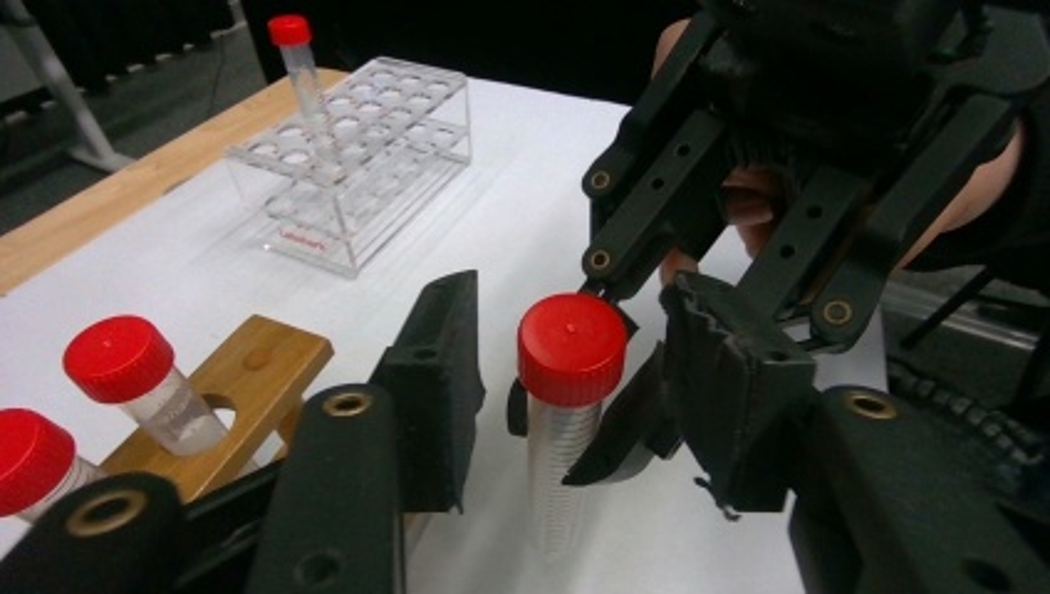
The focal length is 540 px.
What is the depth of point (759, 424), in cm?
7.0
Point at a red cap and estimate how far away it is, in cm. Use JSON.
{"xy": [570, 330], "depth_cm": 10.2}
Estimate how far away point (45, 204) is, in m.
1.410
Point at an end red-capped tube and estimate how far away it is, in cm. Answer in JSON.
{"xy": [38, 449], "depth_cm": 11.4}
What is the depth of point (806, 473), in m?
0.067
